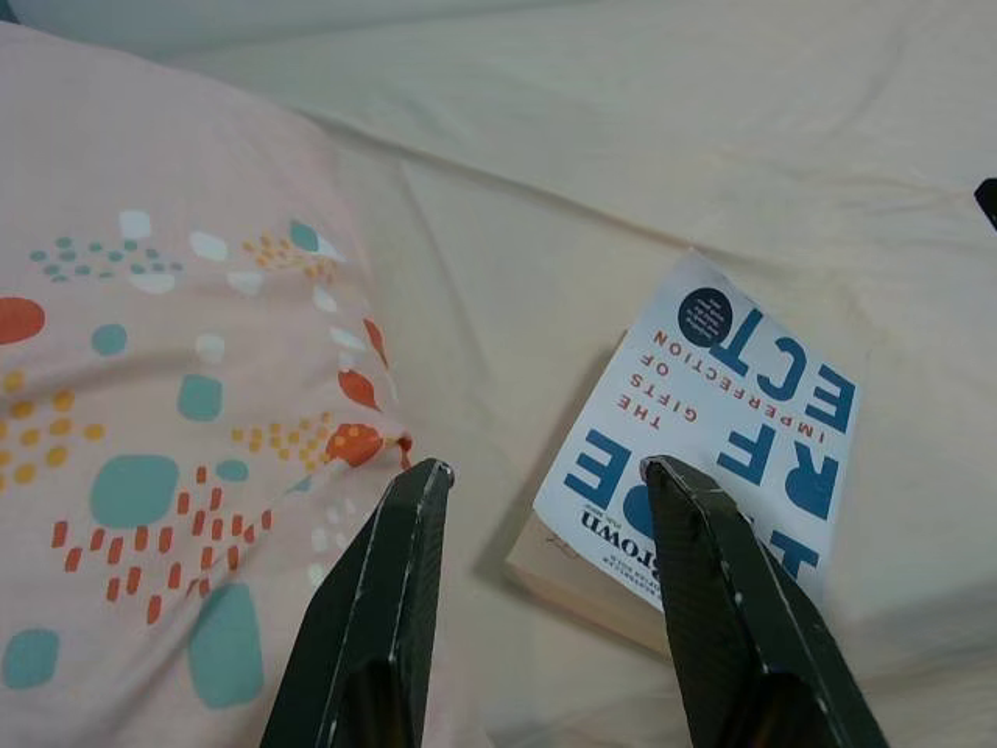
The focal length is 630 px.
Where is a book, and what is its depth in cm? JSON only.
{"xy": [708, 382], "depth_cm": 36.0}
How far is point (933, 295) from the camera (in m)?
0.45
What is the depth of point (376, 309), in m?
0.43
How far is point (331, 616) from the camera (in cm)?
7.2
